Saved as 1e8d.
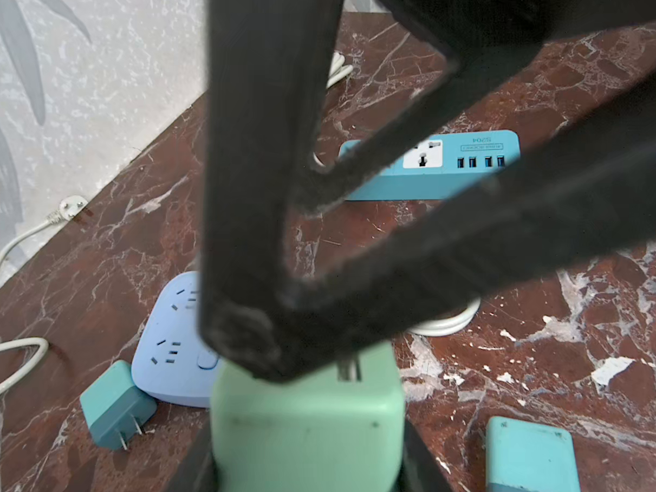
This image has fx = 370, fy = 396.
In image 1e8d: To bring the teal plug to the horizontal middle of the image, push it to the right.
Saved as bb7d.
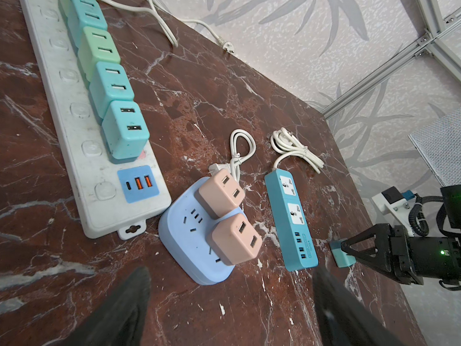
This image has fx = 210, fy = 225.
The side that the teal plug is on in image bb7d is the left.
